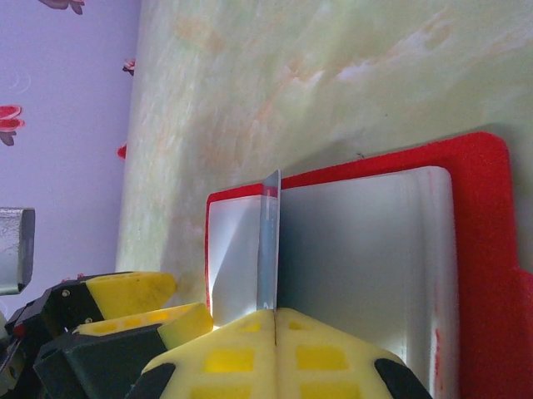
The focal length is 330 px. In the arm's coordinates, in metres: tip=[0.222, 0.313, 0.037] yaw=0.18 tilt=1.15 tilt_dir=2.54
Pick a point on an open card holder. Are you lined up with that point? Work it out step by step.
Open card holder: at (487, 250)
Where the gripper would land, going straight down: (326, 321)
Error right in the picture ≈ 0.050 m
Error up in the picture ≈ 0.017 m
Picture right, in the arm's axes = (cos(yaw), sin(yaw)) = (cos(0.18), sin(0.18)) = (0.984, 0.179)
Picture up, in the arm's axes = (-sin(yaw), cos(yaw)) = (-0.179, 0.984)
Move = error right × picture right + error up × picture up = 0.050 × (0.984, 0.179) + 0.017 × (-0.179, 0.984) = (0.046, 0.026) m
Target = tip + move = (0.222, 0.313) + (0.046, 0.026) = (0.268, 0.339) m
Distance to move = √(0.046² + 0.026²) = 0.053 m
Lined up (within 0.02 m)? 0.053 ≥ 0.02, so no
